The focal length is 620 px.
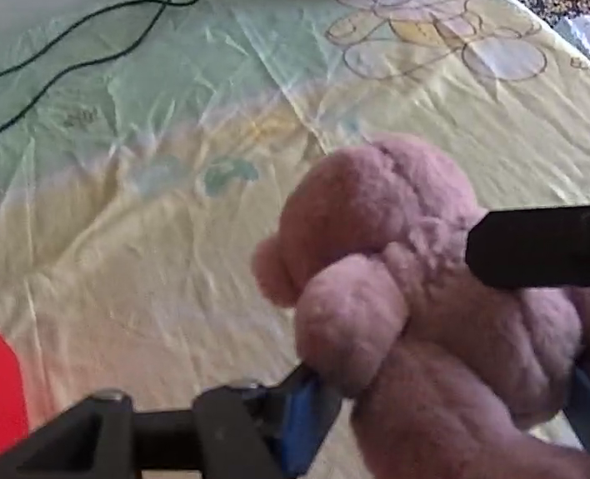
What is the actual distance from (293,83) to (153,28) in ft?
0.56

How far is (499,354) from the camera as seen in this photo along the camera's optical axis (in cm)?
12.3

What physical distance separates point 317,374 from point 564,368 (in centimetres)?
5.3

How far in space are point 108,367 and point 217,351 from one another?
2.42 inches

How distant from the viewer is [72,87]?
490mm

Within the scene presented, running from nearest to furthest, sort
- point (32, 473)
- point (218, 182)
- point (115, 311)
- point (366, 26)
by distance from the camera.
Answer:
1. point (32, 473)
2. point (115, 311)
3. point (218, 182)
4. point (366, 26)

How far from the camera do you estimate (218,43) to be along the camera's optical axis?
50.1 centimetres

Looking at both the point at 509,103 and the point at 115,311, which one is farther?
the point at 509,103

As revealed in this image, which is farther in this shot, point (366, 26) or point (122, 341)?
point (366, 26)

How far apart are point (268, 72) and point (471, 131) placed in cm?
16.4

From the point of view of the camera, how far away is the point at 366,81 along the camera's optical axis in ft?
1.45

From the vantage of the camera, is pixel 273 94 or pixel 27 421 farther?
pixel 273 94

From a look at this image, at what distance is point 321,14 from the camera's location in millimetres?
510

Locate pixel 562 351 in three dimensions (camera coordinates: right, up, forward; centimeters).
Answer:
(5.7, -2.5, 12.3)

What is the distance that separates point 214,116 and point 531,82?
0.23 m

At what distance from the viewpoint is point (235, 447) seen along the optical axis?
87 millimetres

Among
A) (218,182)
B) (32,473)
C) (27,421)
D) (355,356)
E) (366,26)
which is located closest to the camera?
(32,473)

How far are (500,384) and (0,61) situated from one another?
1.883ft

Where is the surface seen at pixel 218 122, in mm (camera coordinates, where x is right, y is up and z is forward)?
(-55, 80, 431)

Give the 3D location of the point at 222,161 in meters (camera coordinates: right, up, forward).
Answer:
(-0.049, 0.050, 0.405)

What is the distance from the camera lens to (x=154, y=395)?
303 mm

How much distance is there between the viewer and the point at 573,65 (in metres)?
0.43

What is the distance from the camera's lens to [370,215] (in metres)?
0.14
